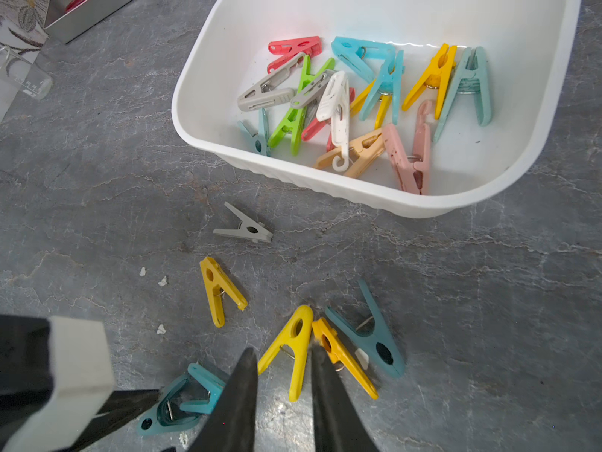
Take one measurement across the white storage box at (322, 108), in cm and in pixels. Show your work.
Actual span ≈ 23.8 cm
Opposite edges: (172, 108), (555, 108)
Span in the image = 555 - 172 = 383 px
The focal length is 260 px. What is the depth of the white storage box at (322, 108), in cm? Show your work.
Depth = focal length × actual span / span in the image = 260 × 23.8 / 383 = 16.2 cm
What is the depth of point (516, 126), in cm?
14.9
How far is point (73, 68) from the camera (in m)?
0.426
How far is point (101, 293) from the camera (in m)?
0.277
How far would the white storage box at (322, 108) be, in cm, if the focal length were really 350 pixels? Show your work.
Depth = focal length × actual span / span in the image = 350 × 23.8 / 383 = 21.7 cm
